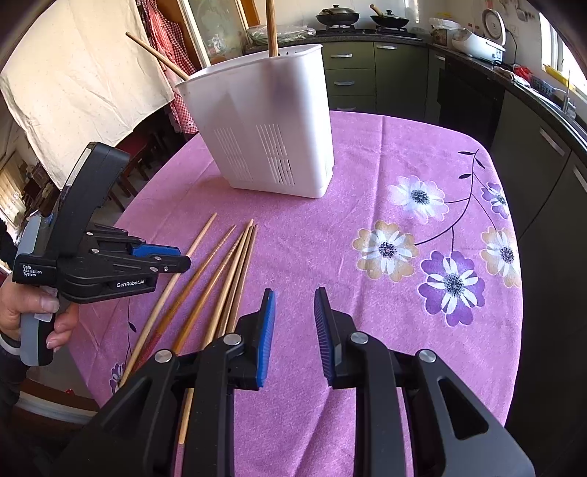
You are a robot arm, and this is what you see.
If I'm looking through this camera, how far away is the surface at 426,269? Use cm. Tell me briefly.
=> The depth of the surface at 426,269 is 17.5 centimetres.
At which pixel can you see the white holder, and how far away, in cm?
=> 264,124, 18.1 centimetres
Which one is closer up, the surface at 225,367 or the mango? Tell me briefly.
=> The camera can't see the mango from here.
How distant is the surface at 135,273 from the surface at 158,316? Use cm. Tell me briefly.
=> The distance separating the surface at 158,316 and the surface at 135,273 is roughly 9.0 centimetres.
